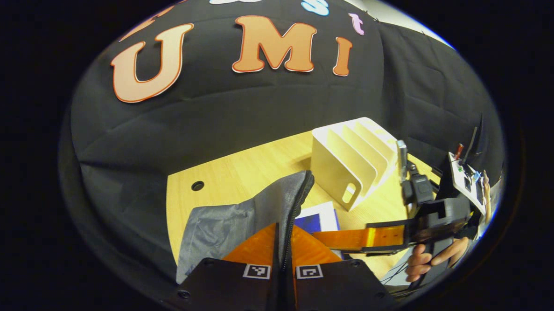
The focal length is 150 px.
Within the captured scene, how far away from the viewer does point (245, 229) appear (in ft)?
1.055

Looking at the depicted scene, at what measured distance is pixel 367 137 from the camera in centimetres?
54.7

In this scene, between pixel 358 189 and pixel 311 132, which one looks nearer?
pixel 358 189

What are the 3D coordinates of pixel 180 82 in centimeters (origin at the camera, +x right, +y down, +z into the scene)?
(-33.4, -29.4, 38.3)

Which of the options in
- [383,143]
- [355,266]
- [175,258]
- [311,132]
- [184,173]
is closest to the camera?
[355,266]

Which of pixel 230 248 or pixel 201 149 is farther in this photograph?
pixel 201 149

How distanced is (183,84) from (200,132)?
23.7 cm

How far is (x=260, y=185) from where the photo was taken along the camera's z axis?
1.735 ft

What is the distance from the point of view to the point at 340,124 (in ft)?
1.720

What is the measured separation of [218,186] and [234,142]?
9.79 inches

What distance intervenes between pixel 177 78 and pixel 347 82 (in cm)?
88.4

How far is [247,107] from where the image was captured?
0.591 m

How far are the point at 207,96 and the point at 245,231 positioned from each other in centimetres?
51.9

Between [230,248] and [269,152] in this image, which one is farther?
[269,152]

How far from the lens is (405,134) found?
81.5 cm

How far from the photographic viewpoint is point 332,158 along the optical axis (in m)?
0.409

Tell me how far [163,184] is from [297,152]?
691mm

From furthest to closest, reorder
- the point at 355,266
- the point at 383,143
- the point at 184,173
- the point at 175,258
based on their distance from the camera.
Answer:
the point at 184,173
the point at 383,143
the point at 175,258
the point at 355,266

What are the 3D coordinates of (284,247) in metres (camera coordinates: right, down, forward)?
(0.005, 0.073, 0.086)

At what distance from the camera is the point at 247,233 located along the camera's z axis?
0.312 metres

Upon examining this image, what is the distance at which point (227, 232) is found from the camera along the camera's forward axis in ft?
1.028

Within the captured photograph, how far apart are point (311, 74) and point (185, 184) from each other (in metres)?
0.806

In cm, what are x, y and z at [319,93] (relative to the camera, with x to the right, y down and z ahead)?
(22.8, -38.5, 71.9)
